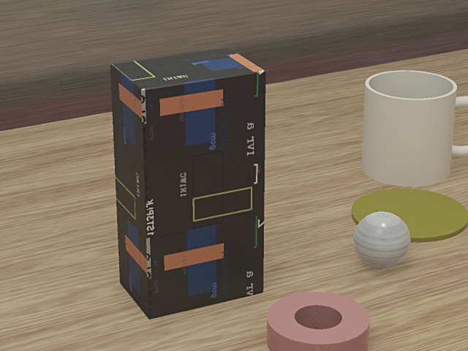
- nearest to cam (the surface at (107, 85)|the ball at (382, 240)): The ball at (382, 240)
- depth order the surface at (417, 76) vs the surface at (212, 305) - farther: The surface at (417, 76)
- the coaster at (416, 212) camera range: 37.9 in
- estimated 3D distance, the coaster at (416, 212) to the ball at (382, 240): 4.6 in
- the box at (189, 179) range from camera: 30.9 in
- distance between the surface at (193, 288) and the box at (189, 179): 3.3 in
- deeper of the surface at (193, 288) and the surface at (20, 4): The surface at (20, 4)
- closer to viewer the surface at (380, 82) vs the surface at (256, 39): The surface at (380, 82)
